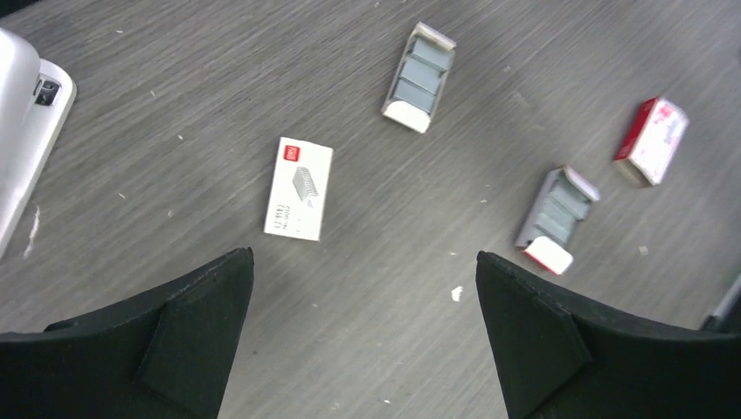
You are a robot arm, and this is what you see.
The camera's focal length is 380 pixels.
remaining end effector advance to the box at pixel (304,157) (cm): 8
the box at pixel (304,157) offset from gripper (L/R) (cm; count right as positive): -3
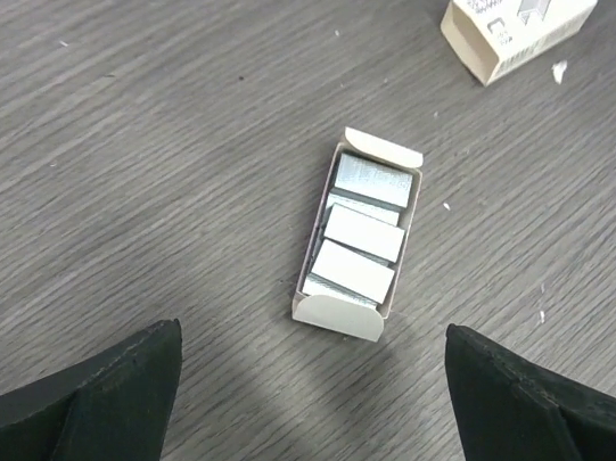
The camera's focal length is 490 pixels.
the small white staple box at pixel (346,315) offset from gripper (L/R) (cm; count right as positive): +1
